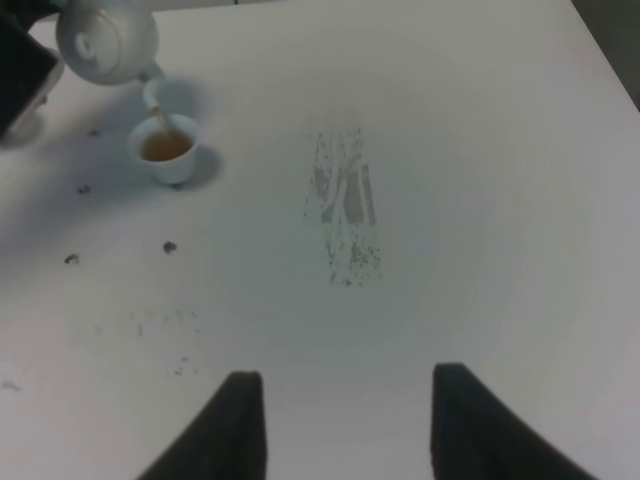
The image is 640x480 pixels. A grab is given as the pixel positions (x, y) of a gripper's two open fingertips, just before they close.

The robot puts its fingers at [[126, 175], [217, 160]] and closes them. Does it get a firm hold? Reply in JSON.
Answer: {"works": true}

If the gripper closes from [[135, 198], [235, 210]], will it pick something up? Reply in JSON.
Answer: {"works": false, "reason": "slips"}

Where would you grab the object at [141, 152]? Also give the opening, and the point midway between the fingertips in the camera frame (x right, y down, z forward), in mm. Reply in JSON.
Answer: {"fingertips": [[123, 174], [217, 149]], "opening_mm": 79, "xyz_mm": [-126, -66, 511]}

